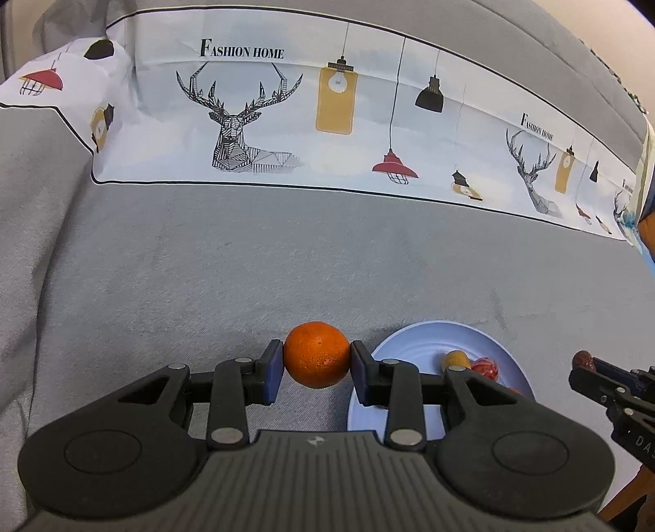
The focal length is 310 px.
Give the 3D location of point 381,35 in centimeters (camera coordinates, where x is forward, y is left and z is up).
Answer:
(37.2, -10.0, 38.4)

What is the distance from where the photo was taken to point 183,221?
310mm

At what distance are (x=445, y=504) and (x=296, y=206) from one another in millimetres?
349

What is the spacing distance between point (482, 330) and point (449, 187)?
27.3 cm

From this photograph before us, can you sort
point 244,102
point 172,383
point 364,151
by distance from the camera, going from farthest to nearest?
point 364,151
point 244,102
point 172,383

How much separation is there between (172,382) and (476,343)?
276 millimetres

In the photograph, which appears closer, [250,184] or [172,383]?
[172,383]

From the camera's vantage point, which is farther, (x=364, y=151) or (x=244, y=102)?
(x=364, y=151)

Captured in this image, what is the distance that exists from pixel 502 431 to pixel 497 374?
0.751 ft

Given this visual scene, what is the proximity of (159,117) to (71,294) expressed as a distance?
31.0 centimetres

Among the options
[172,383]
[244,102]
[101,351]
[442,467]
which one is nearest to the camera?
[442,467]

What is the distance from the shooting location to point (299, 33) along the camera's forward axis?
1.163ft

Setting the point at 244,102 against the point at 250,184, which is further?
the point at 244,102

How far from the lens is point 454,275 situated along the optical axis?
345mm

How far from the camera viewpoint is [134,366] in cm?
20.5

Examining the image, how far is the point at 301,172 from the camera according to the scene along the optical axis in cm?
40.6

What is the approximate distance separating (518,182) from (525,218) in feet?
0.376

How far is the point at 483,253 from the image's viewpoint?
0.383 meters

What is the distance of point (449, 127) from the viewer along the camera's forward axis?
0.477m

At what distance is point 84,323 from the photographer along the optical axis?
212 mm

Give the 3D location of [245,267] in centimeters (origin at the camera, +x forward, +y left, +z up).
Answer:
(29.2, 7.2, 0.7)

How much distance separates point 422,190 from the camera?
0.447 meters

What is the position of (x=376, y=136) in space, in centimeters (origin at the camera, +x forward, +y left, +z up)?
(46.3, -9.5, 22.8)
